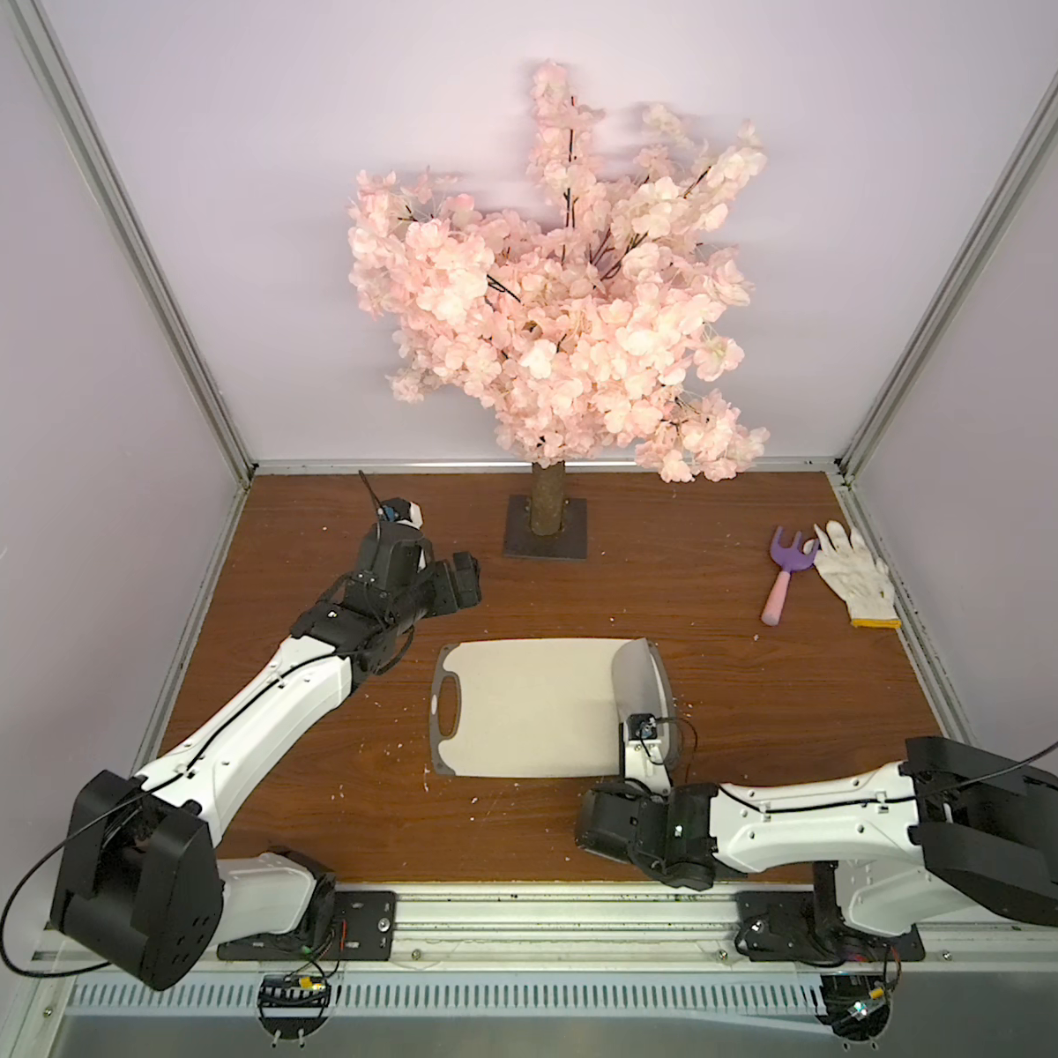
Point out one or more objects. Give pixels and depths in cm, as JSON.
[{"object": "dark metal tree base plate", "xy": [520, 538], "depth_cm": 112.5}, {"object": "white work glove yellow cuff", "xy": [866, 584], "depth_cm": 105.4}, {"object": "purple pink garden fork", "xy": [793, 557], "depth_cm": 107.5}, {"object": "pink cherry blossom tree", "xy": [591, 317], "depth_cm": 65.9}, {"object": "aluminium front rail", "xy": [431, 927], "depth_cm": 76.3}]
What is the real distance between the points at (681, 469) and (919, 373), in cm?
61.4
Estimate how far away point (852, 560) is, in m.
1.086
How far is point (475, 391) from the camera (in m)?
0.773
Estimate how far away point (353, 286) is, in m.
0.760
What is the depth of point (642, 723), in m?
0.747
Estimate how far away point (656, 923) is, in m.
0.764
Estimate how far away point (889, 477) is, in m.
1.205
